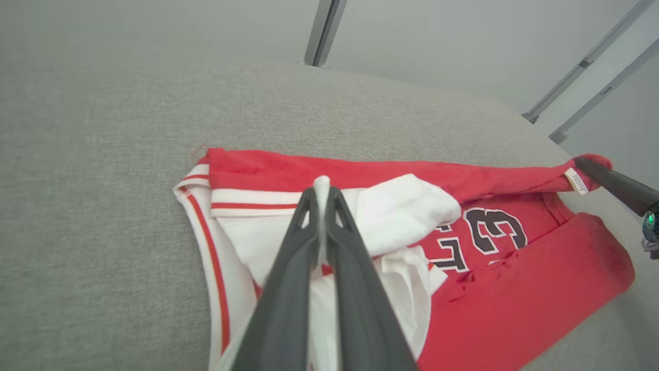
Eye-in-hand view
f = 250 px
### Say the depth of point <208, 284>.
12.8 centimeters

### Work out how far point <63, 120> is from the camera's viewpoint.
17.3 centimeters

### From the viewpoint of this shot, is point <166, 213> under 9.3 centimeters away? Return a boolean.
false

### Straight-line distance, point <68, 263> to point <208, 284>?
7.2 centimeters

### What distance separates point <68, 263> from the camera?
12.1 centimeters

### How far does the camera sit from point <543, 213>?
28.3 centimeters

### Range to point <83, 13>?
44.4 centimeters

